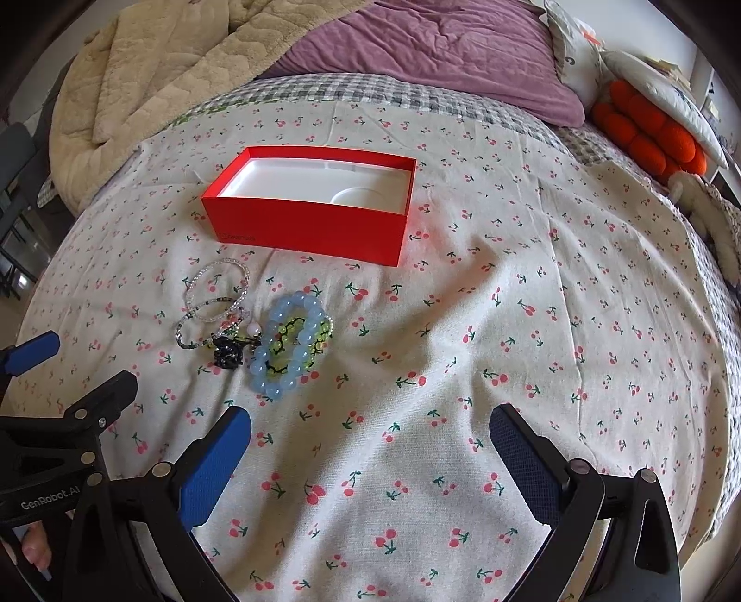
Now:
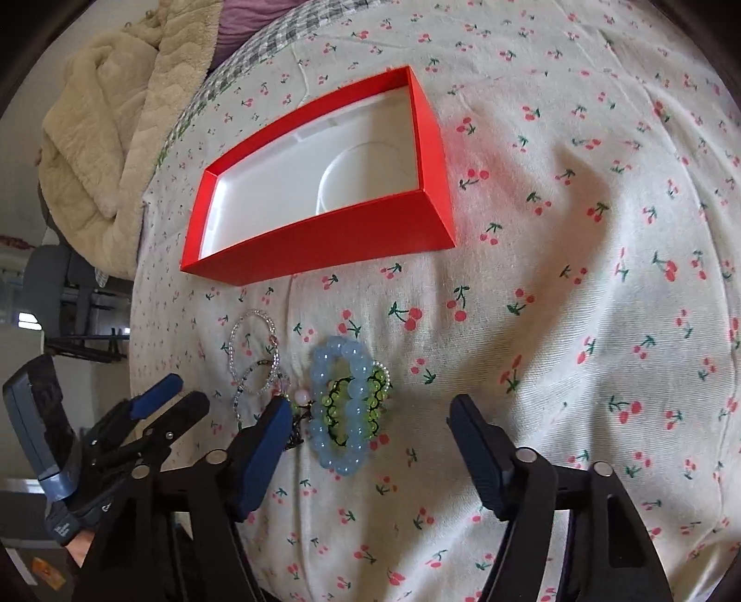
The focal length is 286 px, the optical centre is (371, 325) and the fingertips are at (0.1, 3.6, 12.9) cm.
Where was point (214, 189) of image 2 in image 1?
[244, 164]
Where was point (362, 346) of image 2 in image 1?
[319, 302]
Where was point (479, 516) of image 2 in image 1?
[391, 436]
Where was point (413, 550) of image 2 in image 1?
[328, 470]
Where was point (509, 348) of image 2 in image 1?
[420, 322]
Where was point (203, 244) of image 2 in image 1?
[222, 193]
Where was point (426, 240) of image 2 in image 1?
[379, 257]
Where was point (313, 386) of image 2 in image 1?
[267, 323]
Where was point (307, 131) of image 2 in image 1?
[333, 165]
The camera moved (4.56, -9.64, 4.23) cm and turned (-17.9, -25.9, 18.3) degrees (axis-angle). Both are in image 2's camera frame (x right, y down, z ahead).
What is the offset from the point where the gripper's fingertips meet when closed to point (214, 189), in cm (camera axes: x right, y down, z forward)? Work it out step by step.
In image 1: (244, 164)
Lens distortion: large, but it mostly cancels out here
Corrected for the turn = (244, 164) rotated by (17.9, 25.9, -18.3) degrees = (307, 91)
Parallax in y = 91 − 189 = -98 px
Pixels from centre = 91 − 325 = -234 px
Depth = (focal length × move down − pixels from centre × move ahead) / parallax = (286 × (-9.64) − (-234) × 4.23) / (-98) = (-2757.04 − (-989.82)) / (-98) = -1767.22 / (-98) = 18.0 cm
Right of the camera ≈ -12.2 cm
Down from the camera ≈ -10.6 cm
From the fingertips = (right, down, depth) − fingertips = (-12.2, -10.6, 18.0) − (0.1, 3.6, 12.9) = (-12.3, -14.2, 5.1) cm
Would closing now pinch that exact spot? no
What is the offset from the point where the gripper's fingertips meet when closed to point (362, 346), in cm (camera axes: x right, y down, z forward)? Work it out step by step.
In image 1: (319, 302)
Lens distortion: small
Corrected for the turn = (319, 302) rotated by (17.9, 25.9, -18.3) degrees = (430, 203)
Parallax in y = 203 − 346 = -143 px
Pixels from centre = 203 − 325 = -122 px
Depth = (focal length × move down − pixels from centre × move ahead) / parallax = (286 × (-9.64) − (-122) × 4.23) / (-143) = (-2757.04 − (-516.06)) / (-143) = -2240.98 / (-143) = 15.7 cm
Right of the camera = (x − centre x) × depth / focal length = (362 − 371) × 15.7 / 286 = -0.5 cm
Down from the camera = (y − centre y) × depth / focal length = (346 − 325) × 15.7 / 286 = 1.2 cm
From the fingertips = (right, down, depth) − fingertips = (-0.5, 1.2, 15.7) − (0.1, 3.6, 12.9) = (-0.6, -2.4, 2.8) cm
Would closing now pinch that exact spot? no
